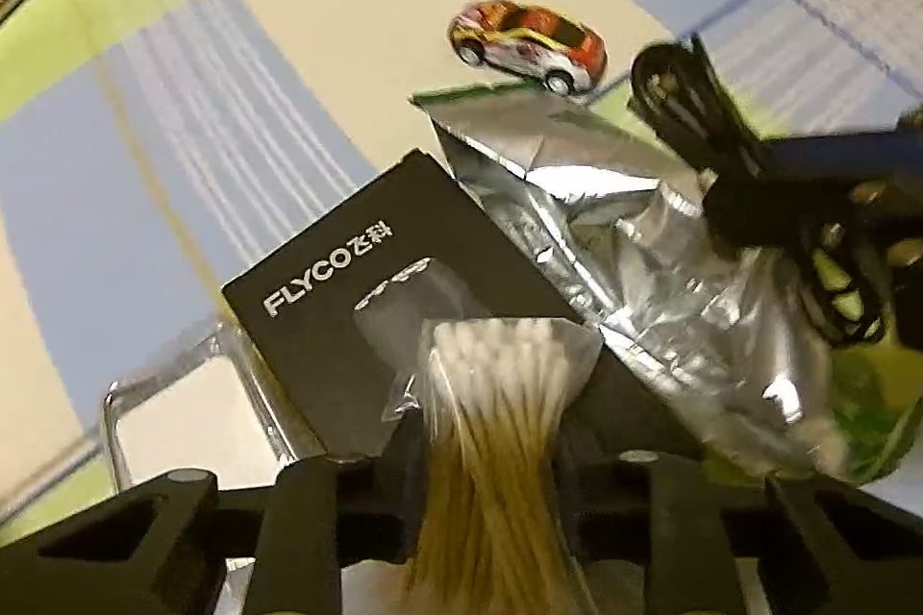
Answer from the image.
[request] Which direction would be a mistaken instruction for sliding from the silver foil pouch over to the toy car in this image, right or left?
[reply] right
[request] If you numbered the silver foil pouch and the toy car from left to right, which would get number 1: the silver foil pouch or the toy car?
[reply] the toy car
